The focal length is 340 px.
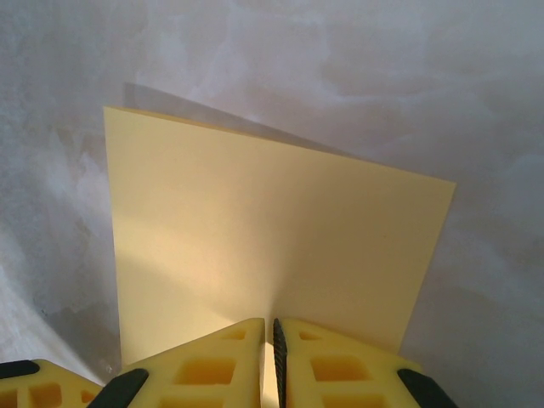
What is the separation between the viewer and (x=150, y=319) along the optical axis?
0.124 m

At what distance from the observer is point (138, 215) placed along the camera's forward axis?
0.113 metres

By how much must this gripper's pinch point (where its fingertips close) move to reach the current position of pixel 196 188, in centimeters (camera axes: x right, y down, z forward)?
(-2.2, -4.1, 0.3)

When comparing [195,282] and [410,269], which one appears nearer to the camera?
[410,269]

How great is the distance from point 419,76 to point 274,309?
0.067 metres

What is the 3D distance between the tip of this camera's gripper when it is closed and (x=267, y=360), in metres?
0.011

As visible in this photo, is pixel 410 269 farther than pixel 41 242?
No

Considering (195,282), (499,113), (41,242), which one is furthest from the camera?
(41,242)

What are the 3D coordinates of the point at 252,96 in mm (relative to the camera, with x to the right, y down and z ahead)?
(-5, -27, 82)

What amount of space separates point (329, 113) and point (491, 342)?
5.8cm

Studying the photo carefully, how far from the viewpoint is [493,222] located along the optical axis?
6.2 centimetres

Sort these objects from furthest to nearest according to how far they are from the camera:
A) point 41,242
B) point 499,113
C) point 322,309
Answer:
point 41,242
point 322,309
point 499,113

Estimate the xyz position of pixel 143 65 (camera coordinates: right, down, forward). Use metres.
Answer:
(-0.039, -0.043, 0.099)

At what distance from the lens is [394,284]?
0.074 metres

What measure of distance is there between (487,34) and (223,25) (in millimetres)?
58

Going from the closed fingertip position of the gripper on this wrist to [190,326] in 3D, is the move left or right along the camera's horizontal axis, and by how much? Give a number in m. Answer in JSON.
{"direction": "left", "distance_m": 0.028}

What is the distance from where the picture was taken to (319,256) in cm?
8.1

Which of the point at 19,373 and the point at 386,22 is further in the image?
the point at 19,373

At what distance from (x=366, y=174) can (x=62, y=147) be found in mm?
121

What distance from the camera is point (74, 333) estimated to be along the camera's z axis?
0.533 ft

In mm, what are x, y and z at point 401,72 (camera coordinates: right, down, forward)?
(25, -26, 65)

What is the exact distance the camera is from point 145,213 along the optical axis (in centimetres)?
11.1

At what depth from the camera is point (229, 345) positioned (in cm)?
7.3

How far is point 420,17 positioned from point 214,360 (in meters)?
0.078

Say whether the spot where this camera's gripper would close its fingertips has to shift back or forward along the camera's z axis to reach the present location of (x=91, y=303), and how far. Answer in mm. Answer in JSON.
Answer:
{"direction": "forward", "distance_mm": 54}

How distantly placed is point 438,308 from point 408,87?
0.152 feet

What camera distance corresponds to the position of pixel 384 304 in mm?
76
